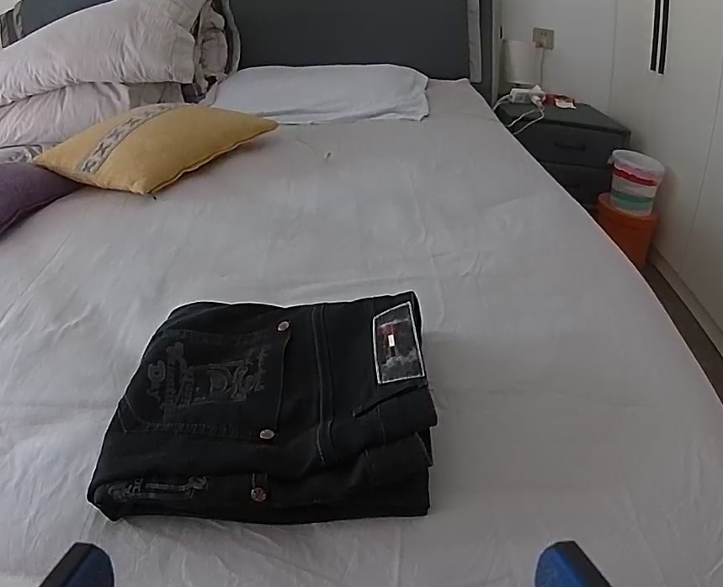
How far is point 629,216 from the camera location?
1.627 m

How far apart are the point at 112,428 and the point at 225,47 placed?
1719 mm

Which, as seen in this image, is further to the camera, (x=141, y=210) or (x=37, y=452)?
(x=141, y=210)

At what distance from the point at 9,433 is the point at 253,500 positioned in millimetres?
270

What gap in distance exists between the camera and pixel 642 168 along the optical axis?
1586 mm

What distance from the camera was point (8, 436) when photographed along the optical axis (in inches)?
15.24

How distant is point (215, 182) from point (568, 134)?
1.331m

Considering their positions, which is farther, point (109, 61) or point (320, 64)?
point (320, 64)

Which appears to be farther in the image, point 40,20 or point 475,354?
point 40,20

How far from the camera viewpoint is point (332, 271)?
2.060 feet

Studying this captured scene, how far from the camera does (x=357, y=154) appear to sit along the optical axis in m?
1.103

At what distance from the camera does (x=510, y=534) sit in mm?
313

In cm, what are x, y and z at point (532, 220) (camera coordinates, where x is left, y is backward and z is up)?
(-26.9, -78.7, 12.2)

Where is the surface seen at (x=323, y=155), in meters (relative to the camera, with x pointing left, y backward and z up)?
(0.077, -1.099, 0.303)

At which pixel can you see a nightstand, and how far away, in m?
(566, 135), 1.727 m

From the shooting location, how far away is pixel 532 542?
1.007 feet

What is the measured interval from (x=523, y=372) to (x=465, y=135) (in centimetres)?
94.9

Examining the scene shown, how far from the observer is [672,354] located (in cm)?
49.2
